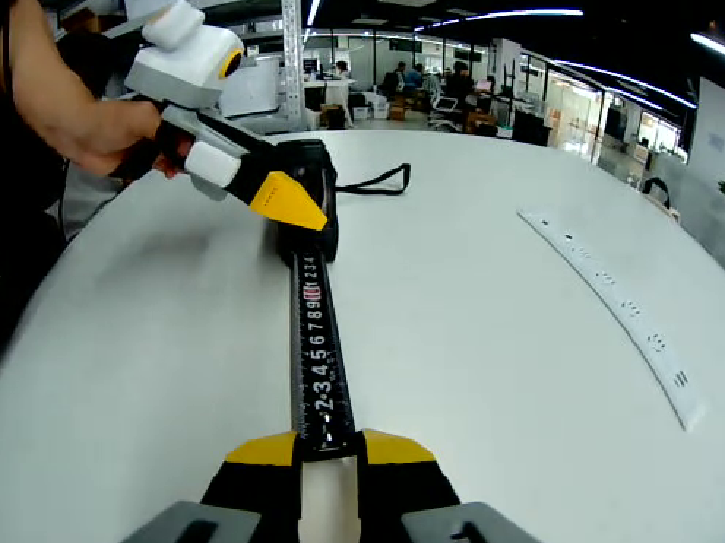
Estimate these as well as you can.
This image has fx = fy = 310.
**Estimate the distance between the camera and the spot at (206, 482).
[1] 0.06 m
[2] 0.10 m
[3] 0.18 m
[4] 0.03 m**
[2]

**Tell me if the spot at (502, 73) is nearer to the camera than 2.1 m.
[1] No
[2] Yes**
[1]

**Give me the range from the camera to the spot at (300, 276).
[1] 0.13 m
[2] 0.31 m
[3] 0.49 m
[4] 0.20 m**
[4]

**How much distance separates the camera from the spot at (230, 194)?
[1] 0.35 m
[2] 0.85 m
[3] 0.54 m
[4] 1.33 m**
[1]

